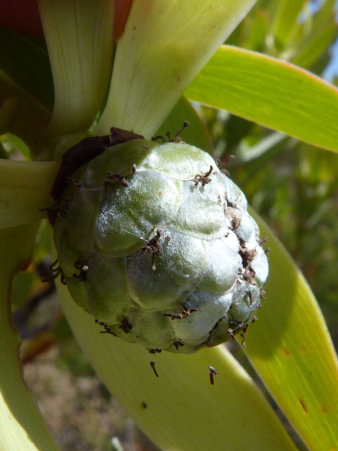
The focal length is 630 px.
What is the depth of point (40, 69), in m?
0.113
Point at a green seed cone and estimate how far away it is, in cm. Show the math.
Position in the image: (161, 247)
Edge pixels: (87, 164), (236, 332)
Size in the image = √((236 - 87)² + (332 - 164)²) = 225 px
True size ≈ 3.3 cm
Distance = focal length × true size / size in the image = 630 × 3.3 / 225 = 9.2 cm
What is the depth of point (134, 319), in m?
0.094
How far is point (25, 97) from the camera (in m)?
0.111
